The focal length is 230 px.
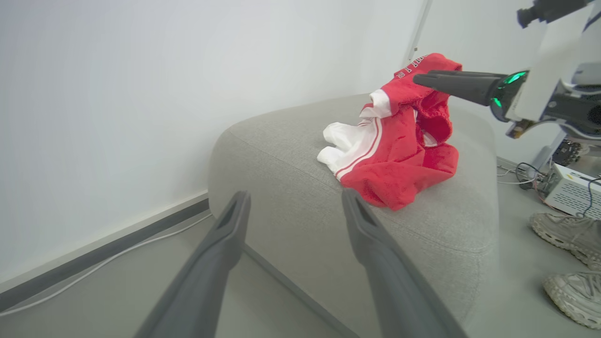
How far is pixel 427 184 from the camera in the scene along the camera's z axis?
0.328 metres

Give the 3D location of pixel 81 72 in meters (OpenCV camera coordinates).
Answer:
(-0.376, -0.179, 0.367)

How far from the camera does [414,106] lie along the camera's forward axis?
1.218 ft

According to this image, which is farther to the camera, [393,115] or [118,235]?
[118,235]

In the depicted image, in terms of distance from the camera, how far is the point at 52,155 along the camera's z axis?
387 mm

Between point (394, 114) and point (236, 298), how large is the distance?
1.665 ft

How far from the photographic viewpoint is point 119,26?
14.87 inches

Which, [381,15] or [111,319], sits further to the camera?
[381,15]

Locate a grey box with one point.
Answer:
(570, 190)

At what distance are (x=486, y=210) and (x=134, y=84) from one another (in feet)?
2.181

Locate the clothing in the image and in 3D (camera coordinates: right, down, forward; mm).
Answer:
[398,159], at (142, -28, 336)

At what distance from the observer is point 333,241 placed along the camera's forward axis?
35.1 cm

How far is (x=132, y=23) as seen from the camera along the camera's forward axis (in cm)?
39.0

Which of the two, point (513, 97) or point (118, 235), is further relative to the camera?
point (118, 235)

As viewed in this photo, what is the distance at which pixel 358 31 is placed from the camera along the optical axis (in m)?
0.962

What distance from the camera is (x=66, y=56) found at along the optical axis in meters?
0.342

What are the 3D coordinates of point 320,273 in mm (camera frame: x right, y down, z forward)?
(32, 160, 383)

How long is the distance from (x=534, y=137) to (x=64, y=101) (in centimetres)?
187.3

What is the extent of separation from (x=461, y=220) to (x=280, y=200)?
0.896 ft
